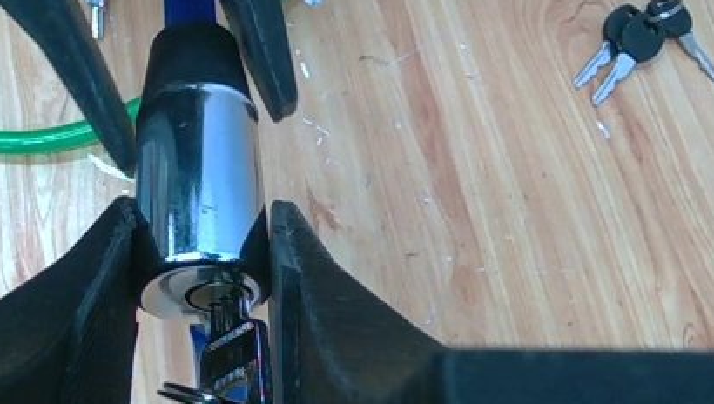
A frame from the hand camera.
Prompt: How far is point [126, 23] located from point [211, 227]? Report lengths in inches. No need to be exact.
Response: Straight line: 11 in.

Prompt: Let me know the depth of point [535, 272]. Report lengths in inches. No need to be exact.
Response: That's 15 in.

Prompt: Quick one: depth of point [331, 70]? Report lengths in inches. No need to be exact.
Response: That's 15 in.

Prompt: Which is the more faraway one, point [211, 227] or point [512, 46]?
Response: Farther: point [512, 46]

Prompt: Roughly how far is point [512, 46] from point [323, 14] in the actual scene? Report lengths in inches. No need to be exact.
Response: That's roughly 4 in.

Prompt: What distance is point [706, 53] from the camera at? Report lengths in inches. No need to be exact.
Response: 16 in, roughly.

